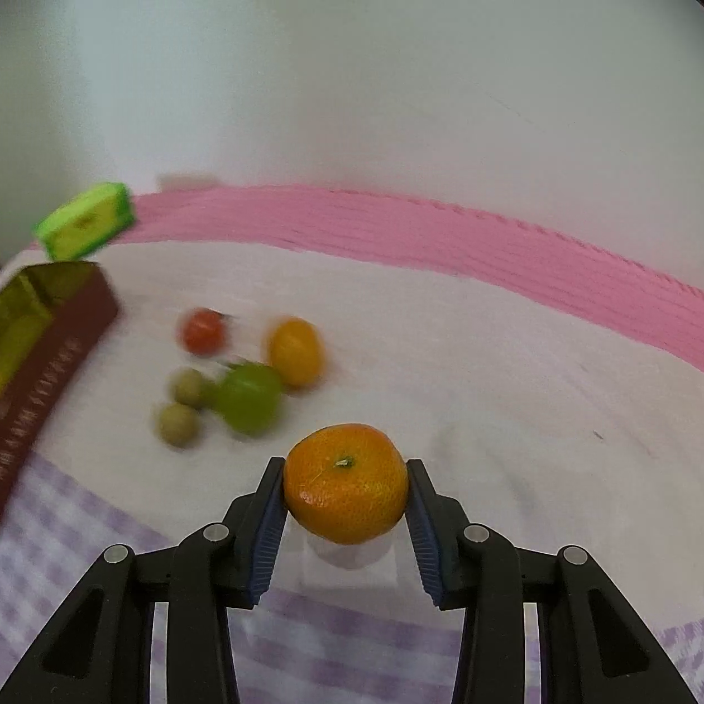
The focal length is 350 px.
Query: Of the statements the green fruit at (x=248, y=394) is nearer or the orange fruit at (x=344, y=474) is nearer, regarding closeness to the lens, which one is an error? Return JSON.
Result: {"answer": "the green fruit is nearer"}
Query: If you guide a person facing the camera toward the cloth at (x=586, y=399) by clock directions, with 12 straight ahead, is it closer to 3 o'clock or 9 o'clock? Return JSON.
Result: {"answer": "9 o'clock"}
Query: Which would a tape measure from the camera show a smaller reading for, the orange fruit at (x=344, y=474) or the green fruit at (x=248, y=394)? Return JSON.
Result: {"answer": "the orange fruit"}
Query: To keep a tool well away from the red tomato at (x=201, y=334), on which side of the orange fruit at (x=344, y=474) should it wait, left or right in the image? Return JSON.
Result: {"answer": "right"}
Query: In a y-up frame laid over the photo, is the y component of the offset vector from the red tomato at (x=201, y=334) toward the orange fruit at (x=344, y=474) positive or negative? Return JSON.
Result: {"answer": "negative"}
